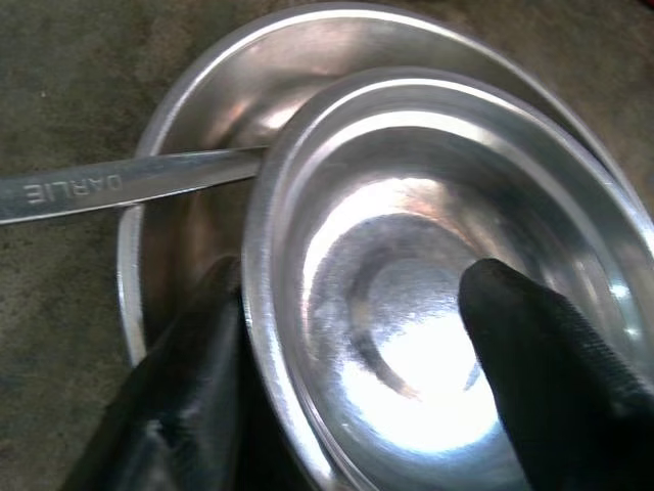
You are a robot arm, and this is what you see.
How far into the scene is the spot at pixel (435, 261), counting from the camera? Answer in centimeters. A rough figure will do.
~15 cm
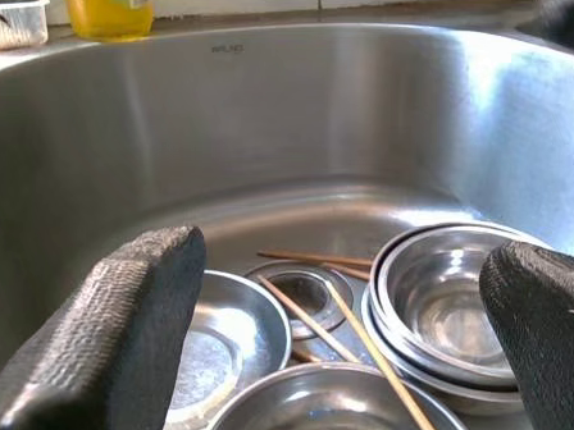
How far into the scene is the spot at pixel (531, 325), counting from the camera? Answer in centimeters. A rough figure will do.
~8 cm
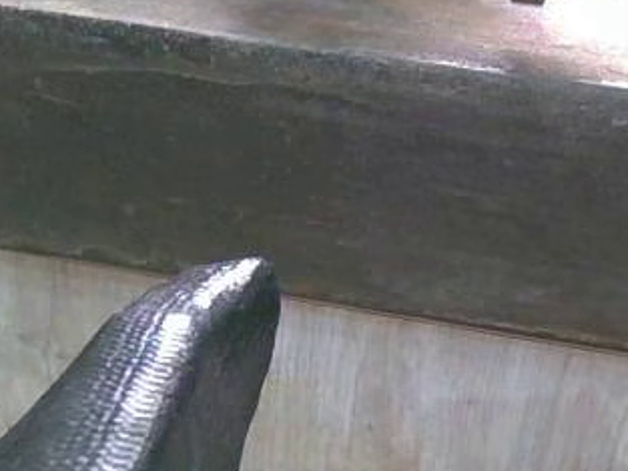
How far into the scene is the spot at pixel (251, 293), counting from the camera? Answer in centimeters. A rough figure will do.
~9 cm
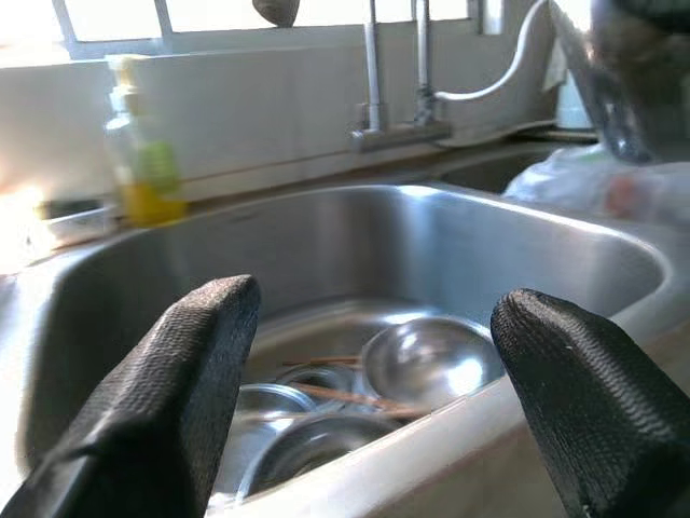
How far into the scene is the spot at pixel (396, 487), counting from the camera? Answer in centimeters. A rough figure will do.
~15 cm
